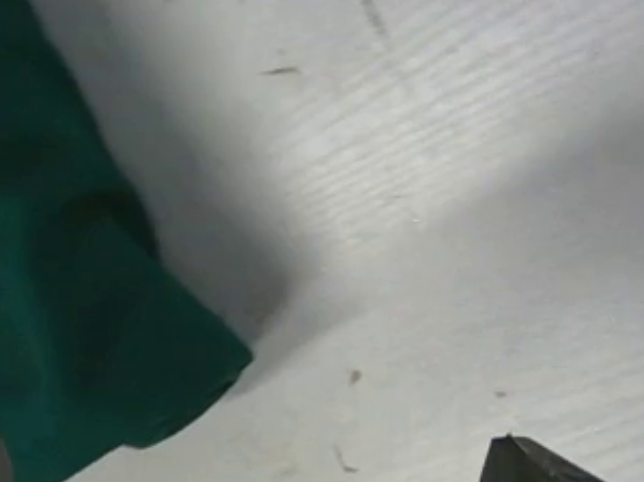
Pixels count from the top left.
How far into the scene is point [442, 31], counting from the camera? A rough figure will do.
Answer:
Depth: 25 cm.
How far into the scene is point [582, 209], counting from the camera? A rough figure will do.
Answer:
Depth: 24 cm.
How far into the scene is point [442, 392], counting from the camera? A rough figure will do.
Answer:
Depth: 27 cm.
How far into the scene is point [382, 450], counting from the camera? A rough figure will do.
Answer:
Depth: 28 cm.
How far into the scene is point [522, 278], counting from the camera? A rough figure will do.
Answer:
Depth: 25 cm.
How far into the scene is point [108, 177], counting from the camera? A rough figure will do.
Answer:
Depth: 25 cm.
